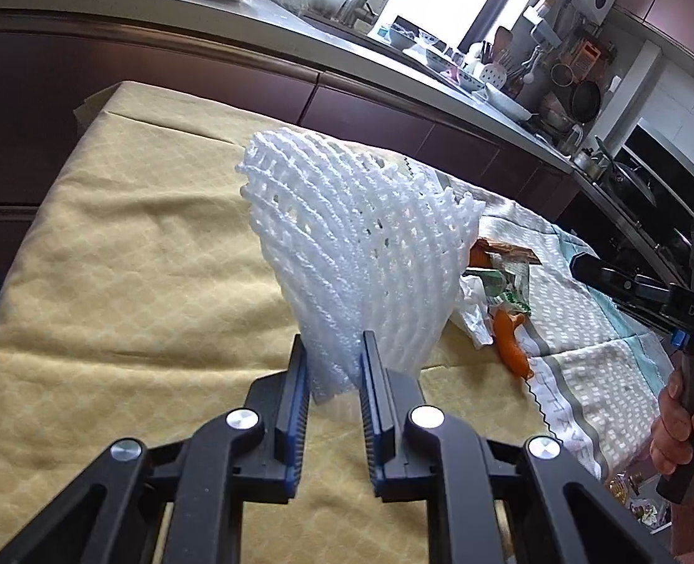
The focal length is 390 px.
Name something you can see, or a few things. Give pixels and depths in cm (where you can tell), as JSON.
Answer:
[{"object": "white foam net", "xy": [359, 256]}, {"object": "worktop", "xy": [128, 281], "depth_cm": 17.9}]

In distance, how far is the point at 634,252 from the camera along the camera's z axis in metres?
1.278

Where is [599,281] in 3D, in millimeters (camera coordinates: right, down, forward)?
(161, 3, 207)

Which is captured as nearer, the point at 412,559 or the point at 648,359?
the point at 412,559

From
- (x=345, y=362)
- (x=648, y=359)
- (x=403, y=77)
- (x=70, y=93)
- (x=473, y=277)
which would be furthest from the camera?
(x=403, y=77)

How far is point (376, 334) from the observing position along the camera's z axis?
125mm

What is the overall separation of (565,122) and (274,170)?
210.9 centimetres

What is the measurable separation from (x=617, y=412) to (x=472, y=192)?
36.5 centimetres

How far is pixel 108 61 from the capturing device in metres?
0.378

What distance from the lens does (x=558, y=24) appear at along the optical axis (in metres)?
1.364

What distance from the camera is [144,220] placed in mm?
212

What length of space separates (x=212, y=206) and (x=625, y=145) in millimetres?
2105

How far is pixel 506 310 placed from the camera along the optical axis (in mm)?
317

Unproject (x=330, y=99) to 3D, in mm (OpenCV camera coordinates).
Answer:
(-28, -320, 623)

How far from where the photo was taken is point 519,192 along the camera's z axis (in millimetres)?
1297

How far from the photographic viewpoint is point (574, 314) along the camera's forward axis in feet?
1.498

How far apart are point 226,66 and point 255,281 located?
420 mm

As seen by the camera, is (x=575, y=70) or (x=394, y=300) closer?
(x=394, y=300)
